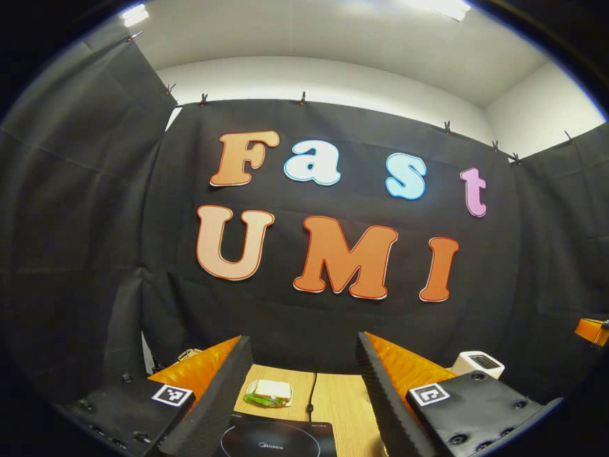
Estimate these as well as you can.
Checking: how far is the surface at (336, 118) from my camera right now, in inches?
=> 34.9
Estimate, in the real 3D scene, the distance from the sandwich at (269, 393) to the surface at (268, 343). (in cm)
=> 30.7
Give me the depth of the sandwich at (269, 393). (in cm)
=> 47.5
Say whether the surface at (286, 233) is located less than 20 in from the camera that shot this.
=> No
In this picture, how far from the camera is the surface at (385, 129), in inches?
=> 34.2
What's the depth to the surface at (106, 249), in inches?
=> 23.1
